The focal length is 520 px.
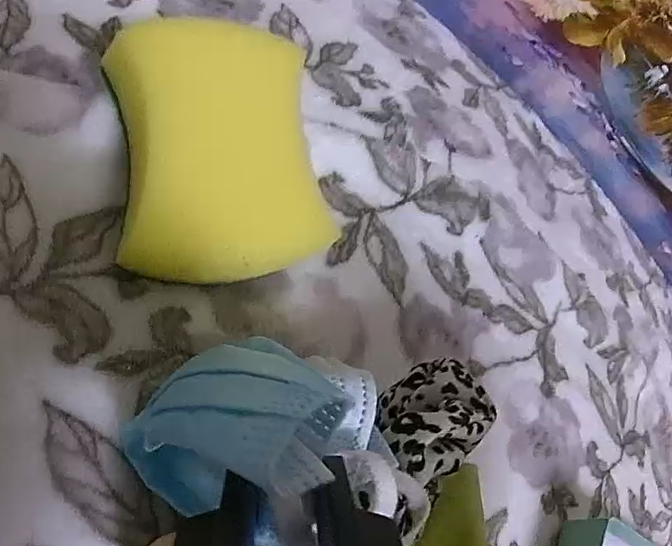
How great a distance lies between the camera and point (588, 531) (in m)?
0.221

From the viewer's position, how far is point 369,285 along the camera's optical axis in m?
0.228

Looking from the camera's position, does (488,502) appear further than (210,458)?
Yes

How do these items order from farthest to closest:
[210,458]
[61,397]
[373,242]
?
[373,242], [61,397], [210,458]

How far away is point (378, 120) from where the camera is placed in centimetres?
27.7

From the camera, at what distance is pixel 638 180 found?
0.396 metres

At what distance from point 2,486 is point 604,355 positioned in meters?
0.342

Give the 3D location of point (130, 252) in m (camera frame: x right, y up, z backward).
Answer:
(-0.064, 0.007, -0.155)

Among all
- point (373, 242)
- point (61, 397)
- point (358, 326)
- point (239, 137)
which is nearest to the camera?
point (61, 397)

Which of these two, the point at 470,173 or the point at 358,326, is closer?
the point at 358,326

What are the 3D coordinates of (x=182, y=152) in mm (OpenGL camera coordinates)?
(-49, 40, -161)

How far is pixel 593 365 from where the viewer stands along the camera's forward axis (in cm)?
30.5

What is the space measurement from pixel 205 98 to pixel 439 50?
0.242 meters

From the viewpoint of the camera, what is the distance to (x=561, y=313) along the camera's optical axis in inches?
11.76

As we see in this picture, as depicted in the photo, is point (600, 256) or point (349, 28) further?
point (600, 256)

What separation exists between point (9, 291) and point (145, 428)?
0.072 m

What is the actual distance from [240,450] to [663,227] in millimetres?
451

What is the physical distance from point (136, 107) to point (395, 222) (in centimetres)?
13.5

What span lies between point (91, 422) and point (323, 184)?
0.145m

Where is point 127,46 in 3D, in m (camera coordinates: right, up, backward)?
(-0.070, 0.081, -0.160)

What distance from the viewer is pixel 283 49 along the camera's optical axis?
19.3 cm

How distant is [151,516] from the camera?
14.5 cm

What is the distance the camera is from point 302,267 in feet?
0.698
